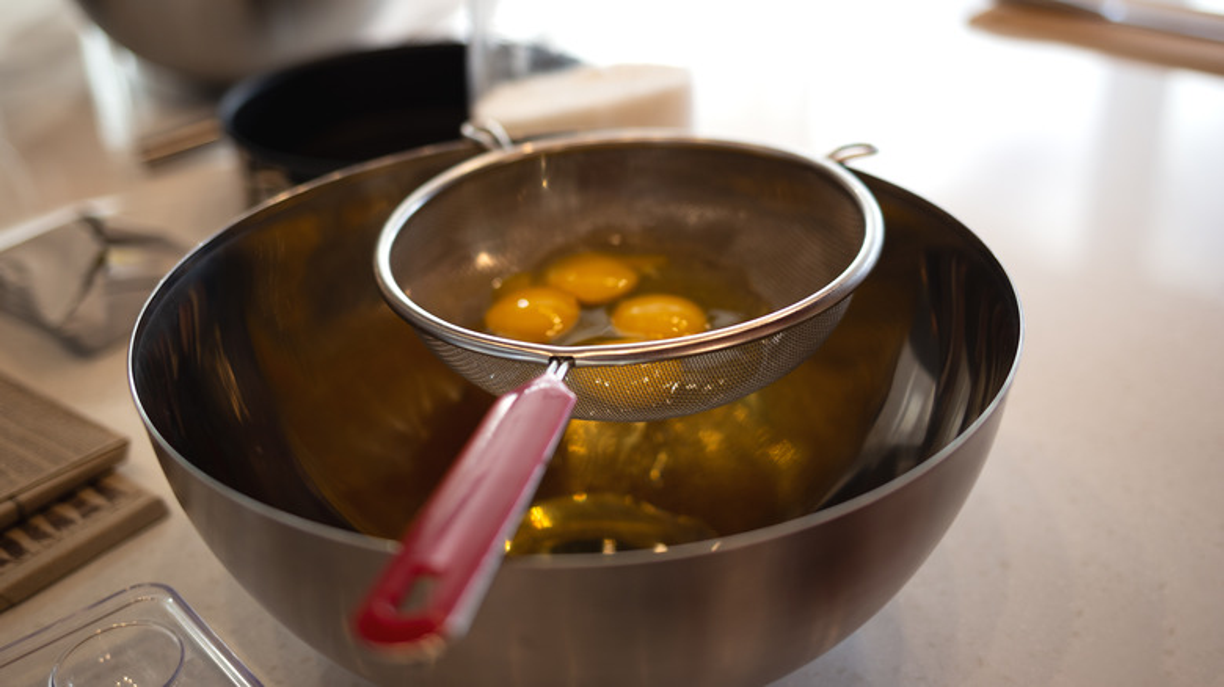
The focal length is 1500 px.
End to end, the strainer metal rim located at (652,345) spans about 183 mm.
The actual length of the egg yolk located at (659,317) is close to 40 mm.
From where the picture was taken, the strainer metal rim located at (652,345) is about 518 mm away.
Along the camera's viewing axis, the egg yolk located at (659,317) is 619 mm out.
